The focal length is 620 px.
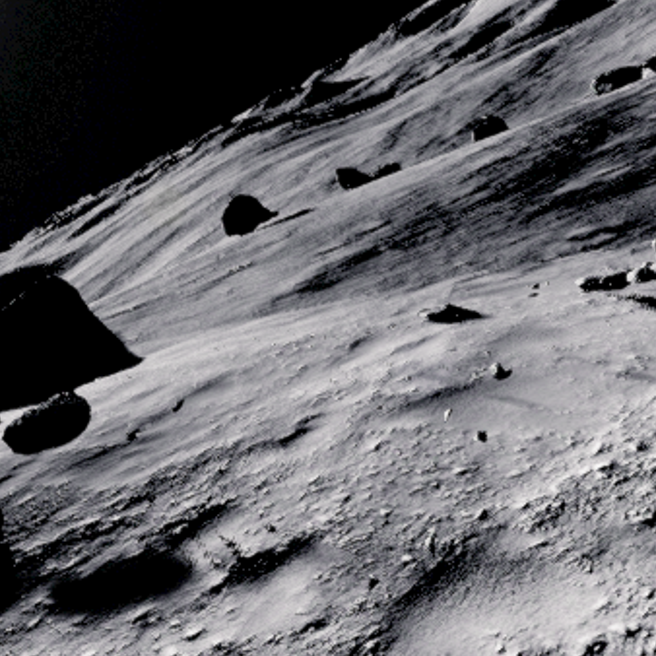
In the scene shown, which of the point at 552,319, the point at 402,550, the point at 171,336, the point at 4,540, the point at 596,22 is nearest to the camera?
the point at 402,550

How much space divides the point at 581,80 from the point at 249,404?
61753 millimetres

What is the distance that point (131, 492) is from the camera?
593 cm

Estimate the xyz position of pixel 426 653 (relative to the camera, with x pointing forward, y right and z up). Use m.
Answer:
(2.70, 0.38, -1.31)

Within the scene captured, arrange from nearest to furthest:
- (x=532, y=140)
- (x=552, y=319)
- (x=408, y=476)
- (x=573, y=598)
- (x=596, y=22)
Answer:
(x=573, y=598) < (x=408, y=476) < (x=552, y=319) < (x=532, y=140) < (x=596, y=22)

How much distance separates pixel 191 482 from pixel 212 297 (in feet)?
40.8

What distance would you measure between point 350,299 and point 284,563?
373 inches

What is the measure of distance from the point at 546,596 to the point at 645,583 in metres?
0.38

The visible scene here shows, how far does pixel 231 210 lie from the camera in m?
33.2

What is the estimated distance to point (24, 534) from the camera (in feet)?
18.9

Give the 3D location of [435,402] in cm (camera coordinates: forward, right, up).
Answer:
(566, 93, -63)

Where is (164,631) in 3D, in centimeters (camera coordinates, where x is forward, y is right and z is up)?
(355, -93, -168)

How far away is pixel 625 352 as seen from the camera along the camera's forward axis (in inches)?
232

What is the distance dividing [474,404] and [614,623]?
3.01 m

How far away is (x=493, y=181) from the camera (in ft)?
62.4

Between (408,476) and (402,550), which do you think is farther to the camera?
(408,476)

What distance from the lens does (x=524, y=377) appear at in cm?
579

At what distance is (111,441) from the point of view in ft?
25.2

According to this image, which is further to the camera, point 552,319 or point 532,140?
point 532,140

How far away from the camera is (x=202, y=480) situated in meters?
5.61

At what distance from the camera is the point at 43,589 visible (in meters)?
4.54

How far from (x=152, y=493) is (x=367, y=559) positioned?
8.99 ft

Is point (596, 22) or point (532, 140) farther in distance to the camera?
point (596, 22)
